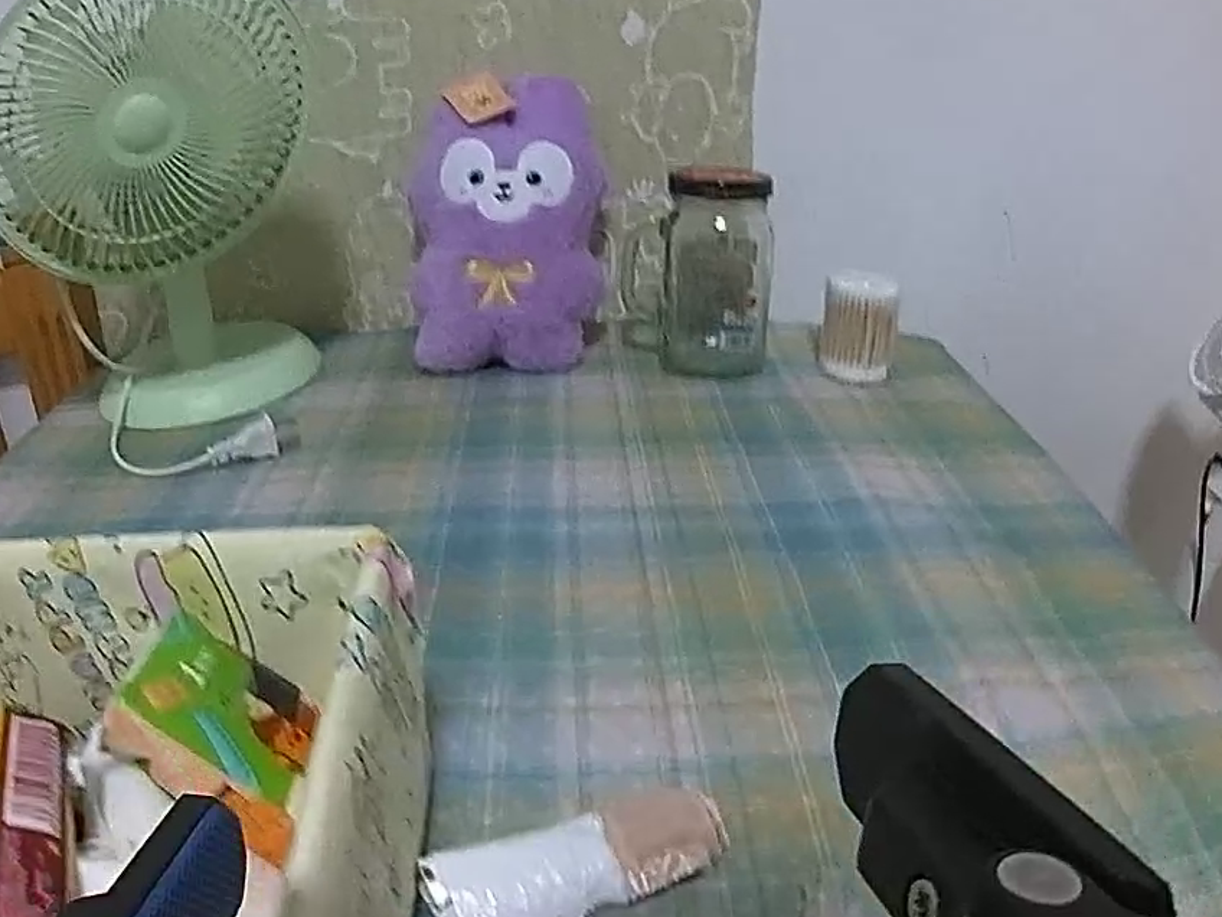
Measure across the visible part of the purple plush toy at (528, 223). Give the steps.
Real span ≈ 12.5 cm
Endpoints: (418, 225), (596, 222)
Apparent span = √((596 - 418)² + (225 - 222)²) = 178 px
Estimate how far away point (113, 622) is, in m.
0.254
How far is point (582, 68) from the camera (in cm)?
59.6
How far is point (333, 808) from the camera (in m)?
0.166
